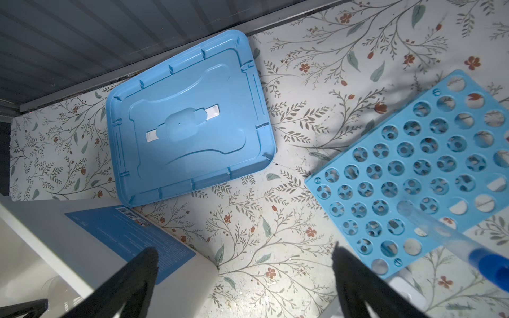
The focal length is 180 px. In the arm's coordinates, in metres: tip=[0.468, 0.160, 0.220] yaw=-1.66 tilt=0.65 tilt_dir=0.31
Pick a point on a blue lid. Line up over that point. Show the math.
Blue lid: at (187, 123)
Where the gripper would land: (279, 204)
Offset right in the image ≈ -0.170 m
Offset up in the image ≈ 0.137 m
Image right, in the arm's axes = (cos(yaw), sin(yaw)) = (cos(-1.66), sin(-1.66)) = (-0.089, -0.996)
Image up, in the arm's axes = (-sin(yaw), cos(yaw)) = (0.996, -0.089)
Move = offset right * image right + offset up * image up = -0.170 * (-0.089, -0.996) + 0.137 * (0.996, -0.089) = (0.152, 0.157) m
New position = tip + move = (0.468, 0.160) + (0.152, 0.157) = (0.620, 0.317) m
Distance to move = sqrt(0.152^2 + 0.157^2) = 0.219 m
Already lined up (within 0.02 m)? 0.219 >= 0.02, so no
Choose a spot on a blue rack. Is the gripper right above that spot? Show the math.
Blue rack: at (412, 154)
Where the gripper would land: (279, 204)
Offset right in the image ≈ 0.156 m
Offset up in the image ≈ 0.064 m
Image right, in the arm's axes = (cos(yaw), sin(yaw)) = (cos(-1.66), sin(-1.66)) = (-0.089, -0.996)
Image up, in the arm's axes = (-sin(yaw), cos(yaw)) = (0.996, -0.089)
Move = offset right * image right + offset up * image up = 0.156 * (-0.089, -0.996) + 0.064 * (0.996, -0.089) = (0.050, -0.161) m
New position = tip + move = (0.468, 0.160) + (0.050, -0.161) = (0.518, -0.001) m
Distance to move = sqrt(0.050^2 + (-0.161)^2) = 0.169 m
Lined up (within 0.02 m)? 0.169 >= 0.02, so no
